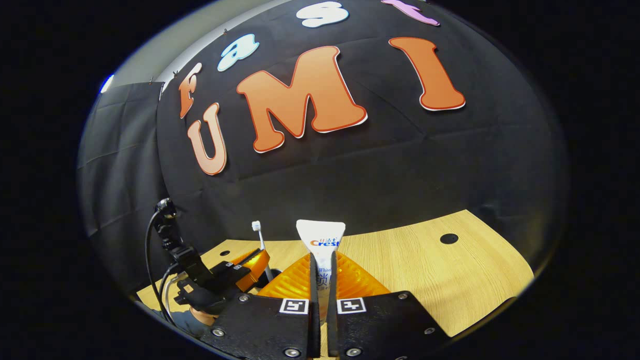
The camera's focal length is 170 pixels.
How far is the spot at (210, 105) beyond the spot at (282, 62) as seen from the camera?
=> 0.130 meters
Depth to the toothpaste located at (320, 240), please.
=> 0.148 meters
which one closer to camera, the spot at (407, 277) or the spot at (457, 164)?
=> the spot at (407, 277)
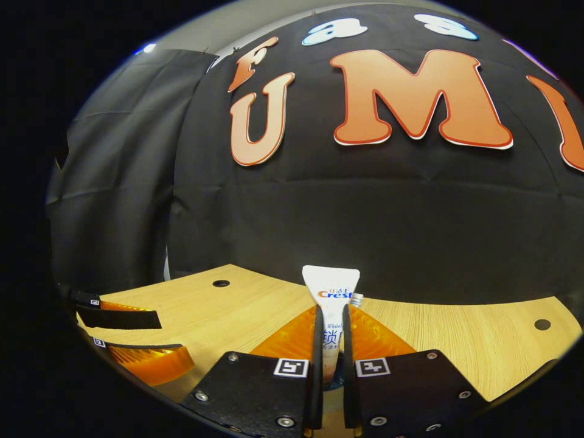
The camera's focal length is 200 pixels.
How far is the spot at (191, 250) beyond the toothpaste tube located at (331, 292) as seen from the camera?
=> 0.583 meters
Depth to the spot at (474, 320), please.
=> 0.198 meters
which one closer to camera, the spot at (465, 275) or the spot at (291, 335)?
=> the spot at (291, 335)
